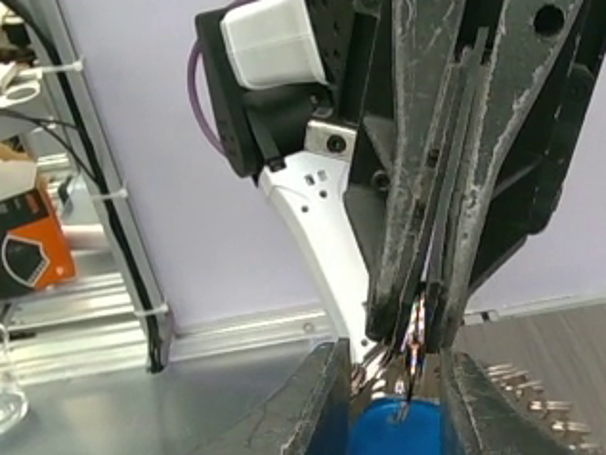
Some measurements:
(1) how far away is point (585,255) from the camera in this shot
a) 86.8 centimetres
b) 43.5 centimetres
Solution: a
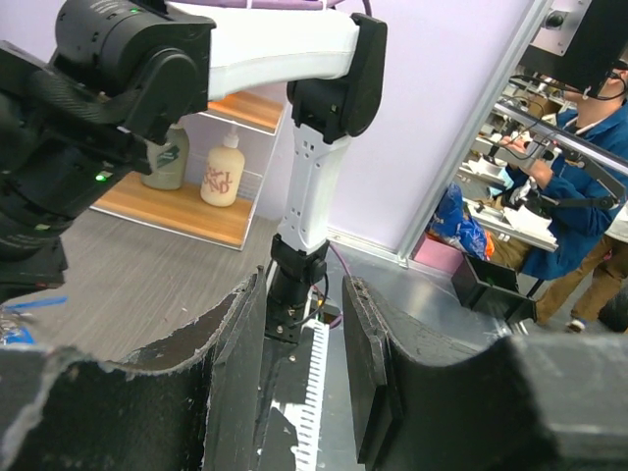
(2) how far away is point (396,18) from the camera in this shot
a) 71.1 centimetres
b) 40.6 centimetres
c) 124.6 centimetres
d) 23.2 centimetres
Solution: a
